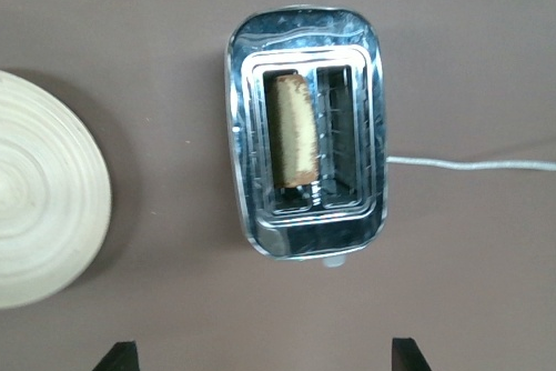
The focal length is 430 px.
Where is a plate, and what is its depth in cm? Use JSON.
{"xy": [23, 193], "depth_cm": 55.2}
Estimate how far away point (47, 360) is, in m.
0.61
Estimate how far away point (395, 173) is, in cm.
62.8
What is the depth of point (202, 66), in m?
0.57
